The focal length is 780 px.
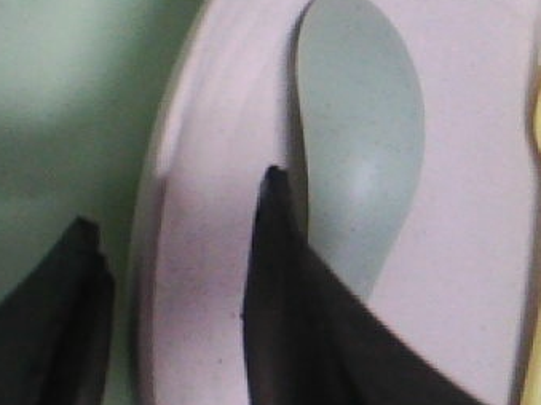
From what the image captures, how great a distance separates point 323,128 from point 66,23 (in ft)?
0.19

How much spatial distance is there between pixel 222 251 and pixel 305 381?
62mm

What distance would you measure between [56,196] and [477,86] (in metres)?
0.12

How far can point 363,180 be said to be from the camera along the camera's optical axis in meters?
0.17

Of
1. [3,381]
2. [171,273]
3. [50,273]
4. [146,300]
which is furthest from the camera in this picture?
[171,273]

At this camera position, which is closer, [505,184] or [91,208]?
[91,208]

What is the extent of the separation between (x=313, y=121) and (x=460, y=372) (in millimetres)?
87

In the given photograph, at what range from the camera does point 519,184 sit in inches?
9.11

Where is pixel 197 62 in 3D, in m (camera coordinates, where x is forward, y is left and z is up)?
(0.131, 0.012, 0.024)

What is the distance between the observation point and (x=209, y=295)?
0.518 feet

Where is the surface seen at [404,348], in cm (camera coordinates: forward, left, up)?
(9.3, -1.5, -1.6)

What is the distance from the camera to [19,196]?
0.14m

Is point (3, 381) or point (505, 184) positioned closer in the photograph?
point (3, 381)

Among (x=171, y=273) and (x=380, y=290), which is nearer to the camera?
(x=171, y=273)

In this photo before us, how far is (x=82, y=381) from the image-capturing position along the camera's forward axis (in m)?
0.11

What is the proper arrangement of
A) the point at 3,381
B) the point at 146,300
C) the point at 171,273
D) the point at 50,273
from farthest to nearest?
the point at 171,273
the point at 146,300
the point at 50,273
the point at 3,381

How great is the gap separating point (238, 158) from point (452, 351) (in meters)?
0.09

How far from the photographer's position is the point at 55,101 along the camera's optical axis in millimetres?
140

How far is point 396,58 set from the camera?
0.577ft

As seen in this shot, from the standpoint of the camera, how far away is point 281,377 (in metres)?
0.11

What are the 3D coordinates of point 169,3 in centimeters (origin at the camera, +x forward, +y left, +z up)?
(15.6, 2.0, 4.0)

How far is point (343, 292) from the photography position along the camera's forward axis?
106 millimetres

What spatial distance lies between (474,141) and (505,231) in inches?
1.11
